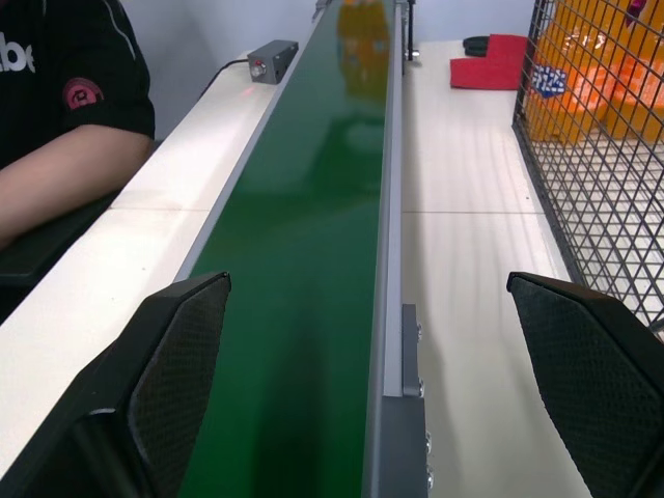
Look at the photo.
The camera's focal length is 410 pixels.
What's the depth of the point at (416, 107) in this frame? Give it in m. Close to 0.420 m.
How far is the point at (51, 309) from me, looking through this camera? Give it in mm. I'd estimate 264 mm.
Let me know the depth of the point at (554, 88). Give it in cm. About 31.7 cm from the camera.
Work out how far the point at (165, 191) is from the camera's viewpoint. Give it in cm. Roughly 36.0 cm from the viewpoint.
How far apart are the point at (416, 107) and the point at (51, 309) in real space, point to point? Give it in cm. I'd say 36.3 cm.
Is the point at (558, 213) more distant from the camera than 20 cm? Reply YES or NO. YES
